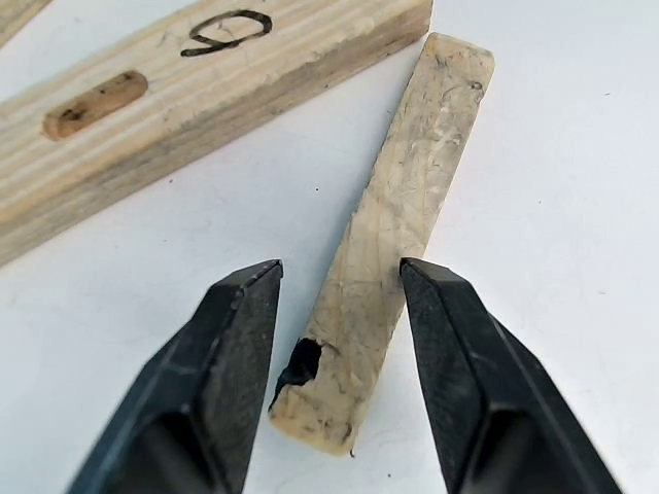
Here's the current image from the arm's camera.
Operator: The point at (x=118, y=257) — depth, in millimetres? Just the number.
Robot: 115
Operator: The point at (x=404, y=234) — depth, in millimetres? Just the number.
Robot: 103
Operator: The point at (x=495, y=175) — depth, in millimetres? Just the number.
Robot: 120
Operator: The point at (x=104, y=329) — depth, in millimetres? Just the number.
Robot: 109
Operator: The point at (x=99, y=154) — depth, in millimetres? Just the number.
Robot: 106
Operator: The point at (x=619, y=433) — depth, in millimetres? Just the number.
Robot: 101
